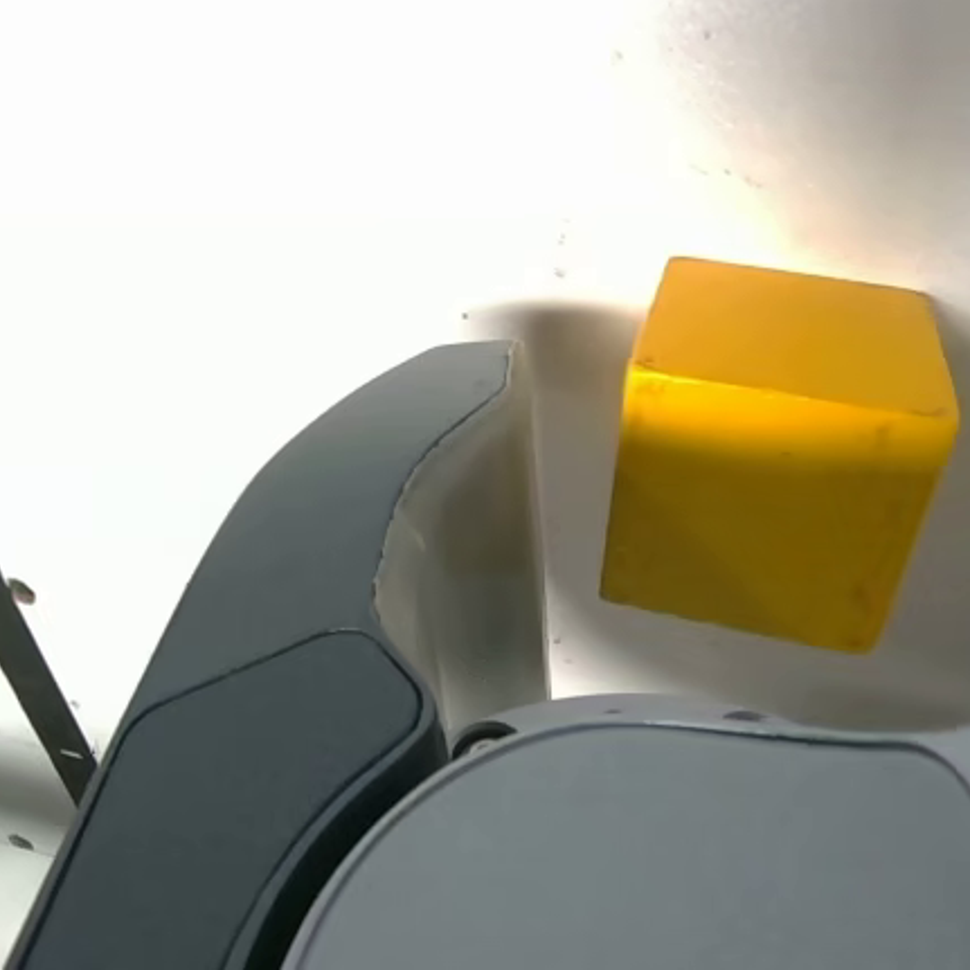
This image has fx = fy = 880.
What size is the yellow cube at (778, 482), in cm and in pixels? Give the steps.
Actual size ≈ 5.4 cm
Endpoints: (755, 631), (811, 278)
Apparent size = √((811 − 755)² + (631 − 278)²) = 357 px
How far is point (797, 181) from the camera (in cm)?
13.2
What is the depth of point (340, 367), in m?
0.172
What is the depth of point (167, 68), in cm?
14.8
